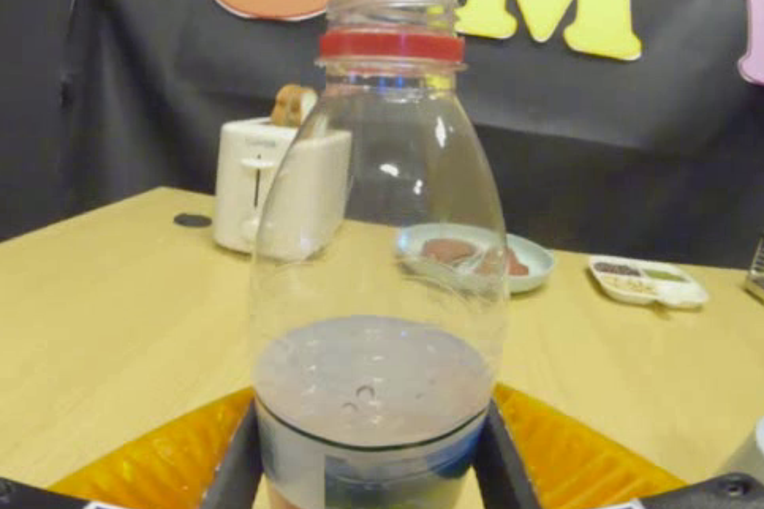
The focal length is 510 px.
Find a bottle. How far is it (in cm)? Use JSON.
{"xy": [375, 339], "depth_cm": 9.9}
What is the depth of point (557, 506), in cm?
7.7
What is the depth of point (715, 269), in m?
0.740
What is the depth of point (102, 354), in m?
0.338
